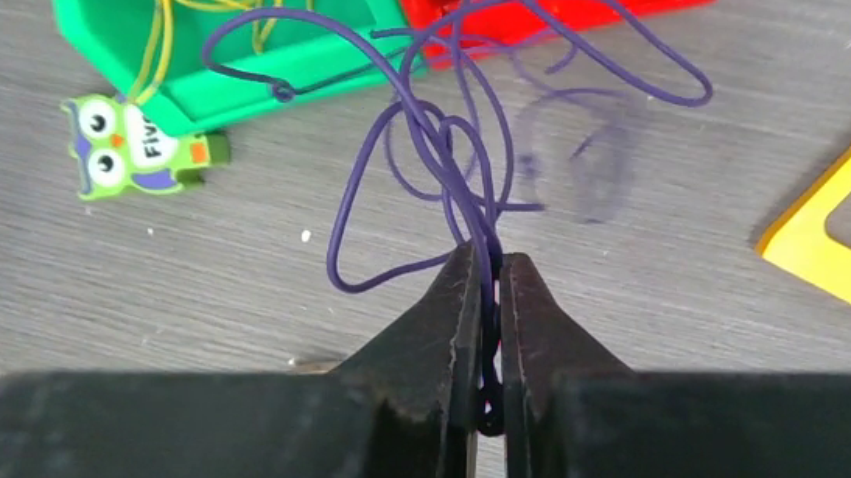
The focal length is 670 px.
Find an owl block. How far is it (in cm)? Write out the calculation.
Position in the image: (136, 159)
Edge pixels: (72, 149), (224, 136)
Size in the image = √((224 - 72)² + (149 - 136)²) = 153 px
Actual size ≈ 7.2 cm
Distance from the camera = focal length · actual size / size in the image = 670 · 7.2 / 153 = 31.5 cm
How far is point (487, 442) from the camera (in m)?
0.32
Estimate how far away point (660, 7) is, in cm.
26.5
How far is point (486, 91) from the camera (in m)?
0.30
